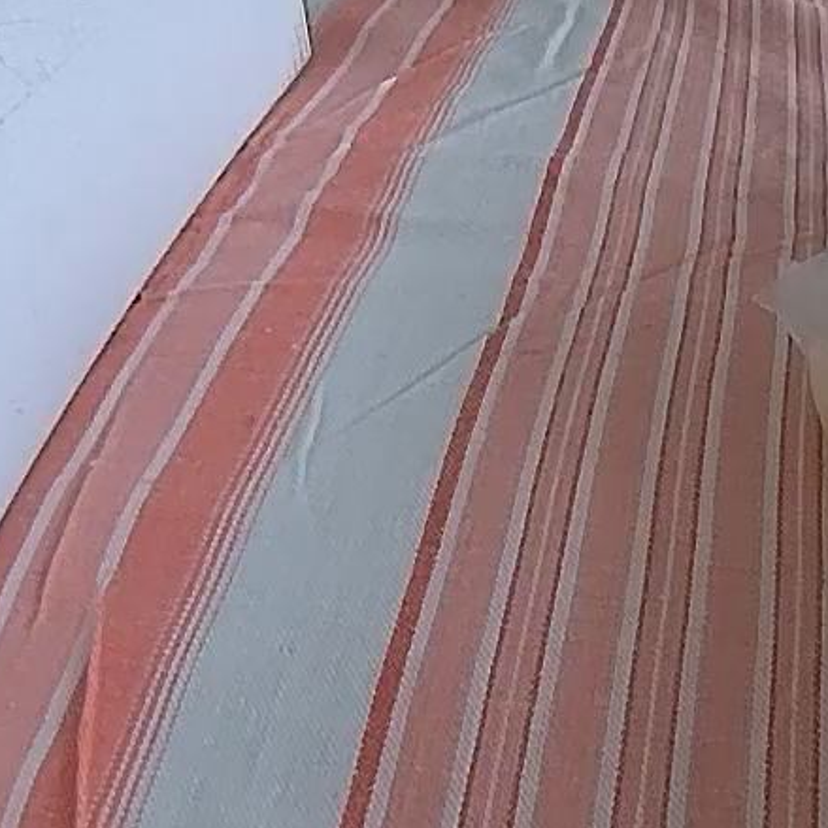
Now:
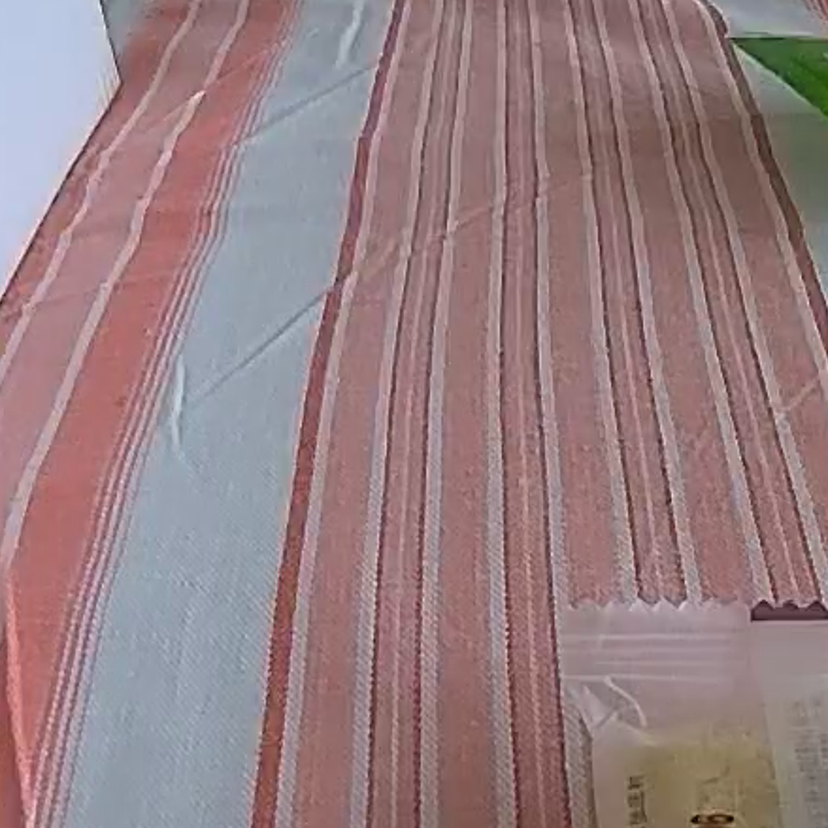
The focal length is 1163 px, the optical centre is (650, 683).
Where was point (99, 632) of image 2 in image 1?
[185, 683]
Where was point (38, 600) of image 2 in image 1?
[129, 634]
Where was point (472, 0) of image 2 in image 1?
[693, 18]
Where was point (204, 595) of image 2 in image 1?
[302, 663]
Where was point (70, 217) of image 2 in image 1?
[233, 200]
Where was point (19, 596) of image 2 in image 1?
[110, 625]
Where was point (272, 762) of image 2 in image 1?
out of view
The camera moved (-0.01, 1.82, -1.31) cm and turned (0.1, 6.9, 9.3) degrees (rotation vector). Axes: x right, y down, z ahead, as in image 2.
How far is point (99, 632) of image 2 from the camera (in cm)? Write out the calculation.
Same point in image 1: (185, 683)
Lens distortion: too large to triangulate
Depth: about 14.6 cm
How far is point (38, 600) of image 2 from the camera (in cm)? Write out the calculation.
Same point in image 1: (129, 634)
Lens distortion: too large to triangulate
Depth: about 14.9 cm
